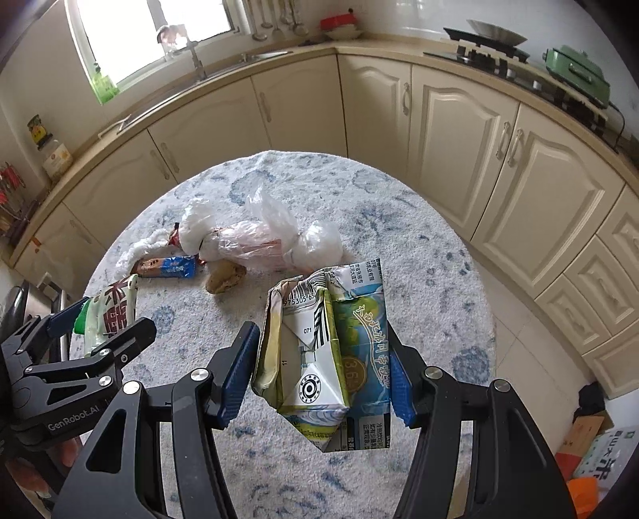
How far would I have to move to get from the point at (326,351) to the round table at (431,303) in a straight line (metres)? Tell me briefly.
Looks like 0.151 m.
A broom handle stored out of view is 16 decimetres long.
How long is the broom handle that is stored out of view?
16 decimetres
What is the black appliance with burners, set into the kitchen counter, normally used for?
Cooking food
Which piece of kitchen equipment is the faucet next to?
The sink
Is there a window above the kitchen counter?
Yes, there is a window above the counter.
